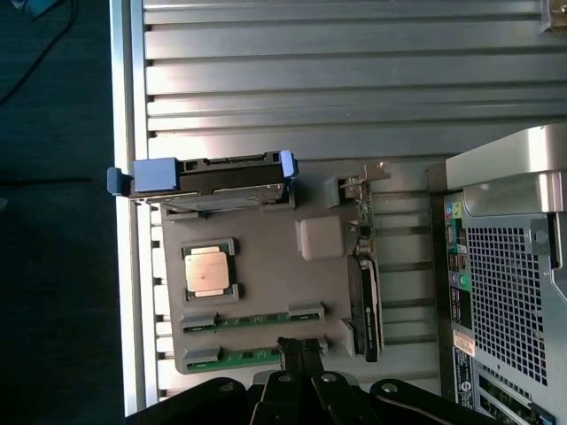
Depth-wise, how much farther is pixel column 95, row 142 than pixel column 149, row 218?
(A) 22 centimeters
(B) 12 centimeters
(C) 84 centimeters
(D) 43 centimeters
Answer: C
the depth at pixel column 439, row 251?
(A) 211 centimeters
(B) 37 centimeters
(C) 66 centimeters
(D) 118 centimeters
Answer: B
From the viewpoint of this shot, is pixel column 244, row 22 under 30 centimeters away?
(A) Yes
(B) No
Answer: B
How far off is pixel column 95, row 142 from pixel column 272, row 329?
(A) 113 centimeters
(B) 71 centimeters
Answer: A
Checking: how far is pixel column 344, row 357 from my camera right now?
(A) 37 centimeters
(B) 17 centimeters
(C) 25 centimeters
(D) 55 centimeters
Answer: A
